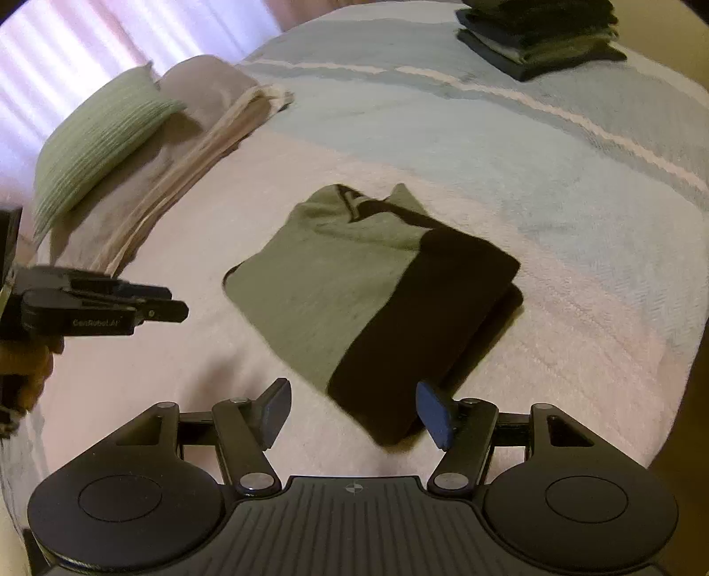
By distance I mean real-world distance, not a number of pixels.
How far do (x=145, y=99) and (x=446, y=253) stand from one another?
0.666 metres

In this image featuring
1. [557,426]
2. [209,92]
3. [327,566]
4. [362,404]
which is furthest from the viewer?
[209,92]

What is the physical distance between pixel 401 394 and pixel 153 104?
0.699 metres

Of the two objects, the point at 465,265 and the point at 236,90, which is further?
the point at 236,90

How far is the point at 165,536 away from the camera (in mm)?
38

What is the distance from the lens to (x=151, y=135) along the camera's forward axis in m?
0.537

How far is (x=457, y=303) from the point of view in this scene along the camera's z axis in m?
0.249

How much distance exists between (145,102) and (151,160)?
131 mm

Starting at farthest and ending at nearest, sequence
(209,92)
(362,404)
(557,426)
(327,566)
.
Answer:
(209,92), (362,404), (557,426), (327,566)

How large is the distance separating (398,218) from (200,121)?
52.6 cm

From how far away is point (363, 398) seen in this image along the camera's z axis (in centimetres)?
24.6

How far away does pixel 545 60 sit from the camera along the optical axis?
41.1cm

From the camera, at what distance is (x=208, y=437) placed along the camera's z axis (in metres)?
0.081

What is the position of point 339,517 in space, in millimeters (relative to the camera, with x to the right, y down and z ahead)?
(-1, 36, 48)

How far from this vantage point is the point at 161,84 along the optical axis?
1.731ft

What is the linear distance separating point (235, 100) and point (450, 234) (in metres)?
0.585

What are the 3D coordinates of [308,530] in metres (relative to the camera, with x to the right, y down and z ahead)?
(-0.006, 0.036, 0.045)

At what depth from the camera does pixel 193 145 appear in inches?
22.44

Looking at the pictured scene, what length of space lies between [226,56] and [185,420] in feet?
6.330

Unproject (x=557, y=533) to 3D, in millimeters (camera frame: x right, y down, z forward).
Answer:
(35, 38, 37)

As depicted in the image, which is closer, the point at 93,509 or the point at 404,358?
the point at 93,509

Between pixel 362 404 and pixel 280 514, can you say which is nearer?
pixel 280 514

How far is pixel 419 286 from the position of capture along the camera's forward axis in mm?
268
